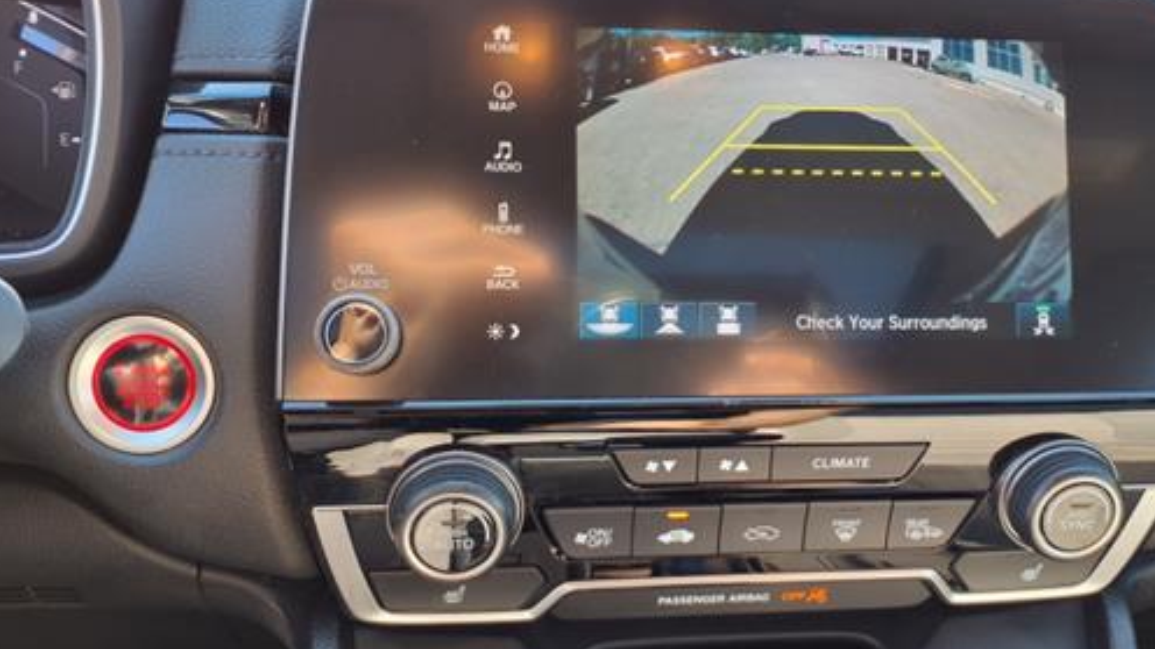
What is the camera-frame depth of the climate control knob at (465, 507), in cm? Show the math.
Edges: (386, 512), (526, 512)
Physical span across the line of sight ~ 4.2 cm
Span in the image = 526 - 386 = 140 px
Focal length ~ 1160 px
Distance from the camera = focal length * physical span / span in the image = 1160 * 4.2 / 140 = 34.8 cm
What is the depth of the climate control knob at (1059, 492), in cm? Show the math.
Edges: (994, 497), (1124, 497)
Physical span across the line of sight ~ 4.0 cm
Span in the image = 1124 - 994 = 130 px
Distance from the camera = focal length * physical span / span in the image = 1160 * 4.0 / 130 = 35.7 cm
